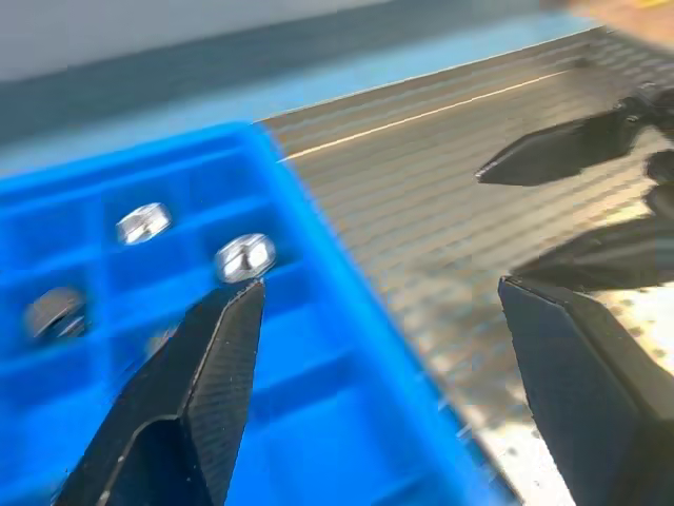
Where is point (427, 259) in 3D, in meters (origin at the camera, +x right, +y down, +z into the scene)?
(0.058, 0.003, 0.277)

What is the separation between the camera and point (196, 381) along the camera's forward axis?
6.4cm

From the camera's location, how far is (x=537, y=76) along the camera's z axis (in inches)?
17.15

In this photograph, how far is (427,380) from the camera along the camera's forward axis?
217mm

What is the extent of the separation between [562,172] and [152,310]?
0.226 meters

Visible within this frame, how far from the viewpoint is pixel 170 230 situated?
24.6 cm

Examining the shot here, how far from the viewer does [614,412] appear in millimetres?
64

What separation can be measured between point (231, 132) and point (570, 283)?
22.8 cm

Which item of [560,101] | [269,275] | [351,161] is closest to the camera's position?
[269,275]

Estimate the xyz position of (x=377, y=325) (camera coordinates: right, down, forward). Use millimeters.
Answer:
(17, 31, 186)

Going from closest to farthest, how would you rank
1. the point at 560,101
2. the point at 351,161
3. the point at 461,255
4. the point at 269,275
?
the point at 269,275 → the point at 461,255 → the point at 351,161 → the point at 560,101

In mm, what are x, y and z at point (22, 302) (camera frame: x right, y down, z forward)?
(-171, 25, 223)

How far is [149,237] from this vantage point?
251mm

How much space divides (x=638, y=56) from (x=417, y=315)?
1.337ft

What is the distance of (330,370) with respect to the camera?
190 mm

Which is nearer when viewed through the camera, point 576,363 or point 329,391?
point 576,363

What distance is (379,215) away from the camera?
0.309 metres

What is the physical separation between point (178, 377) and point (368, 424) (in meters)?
0.136

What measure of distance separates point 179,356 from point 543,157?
203 mm

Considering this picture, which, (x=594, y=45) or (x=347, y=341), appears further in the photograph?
(x=594, y=45)

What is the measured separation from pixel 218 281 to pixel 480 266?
16.4 centimetres

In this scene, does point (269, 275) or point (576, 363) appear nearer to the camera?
point (576, 363)

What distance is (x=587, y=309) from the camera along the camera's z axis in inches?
3.05
